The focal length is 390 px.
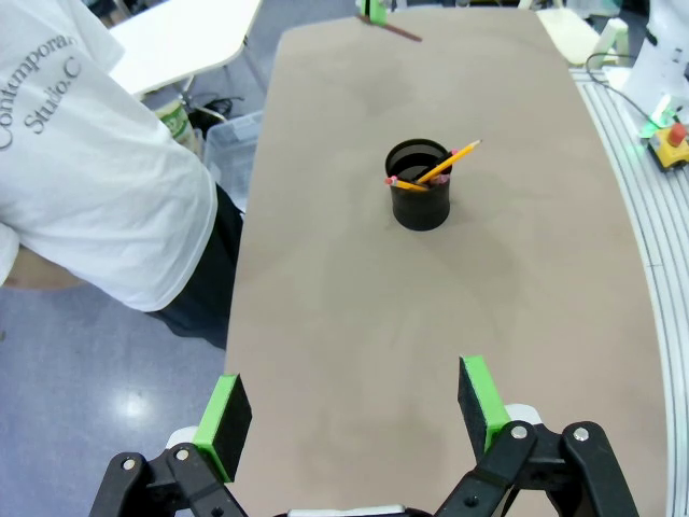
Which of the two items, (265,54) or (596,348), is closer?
(596,348)

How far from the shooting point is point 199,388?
1505 mm

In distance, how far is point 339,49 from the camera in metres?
0.73

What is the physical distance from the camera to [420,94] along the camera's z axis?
2.089 ft

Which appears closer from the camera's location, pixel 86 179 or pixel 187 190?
pixel 86 179

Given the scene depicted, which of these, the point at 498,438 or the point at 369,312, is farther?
the point at 369,312

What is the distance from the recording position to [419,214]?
1.639 ft

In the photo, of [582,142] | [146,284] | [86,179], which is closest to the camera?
[86,179]

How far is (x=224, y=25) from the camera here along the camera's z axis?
0.89m

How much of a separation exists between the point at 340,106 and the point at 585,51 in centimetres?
80.4

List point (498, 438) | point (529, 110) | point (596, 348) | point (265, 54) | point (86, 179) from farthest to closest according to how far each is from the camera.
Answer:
point (265, 54) → point (529, 110) → point (86, 179) → point (596, 348) → point (498, 438)

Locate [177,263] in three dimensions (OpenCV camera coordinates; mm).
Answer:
(-314, -7, 686)

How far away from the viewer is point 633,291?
433 mm

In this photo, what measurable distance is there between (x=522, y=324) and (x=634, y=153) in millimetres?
535

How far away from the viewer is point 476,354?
1.494 ft

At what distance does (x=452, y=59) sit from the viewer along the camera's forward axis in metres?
0.66

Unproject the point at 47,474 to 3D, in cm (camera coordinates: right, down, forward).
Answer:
(-164.4, 114.6, 148.2)

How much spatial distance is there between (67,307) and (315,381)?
207.9 cm

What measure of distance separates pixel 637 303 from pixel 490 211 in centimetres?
25.1

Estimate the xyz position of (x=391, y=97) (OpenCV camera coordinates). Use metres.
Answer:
(0.082, -0.302, 0.647)

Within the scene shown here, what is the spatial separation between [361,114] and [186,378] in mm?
1356

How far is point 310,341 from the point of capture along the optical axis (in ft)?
1.66

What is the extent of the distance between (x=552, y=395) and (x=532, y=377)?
3.6 cm
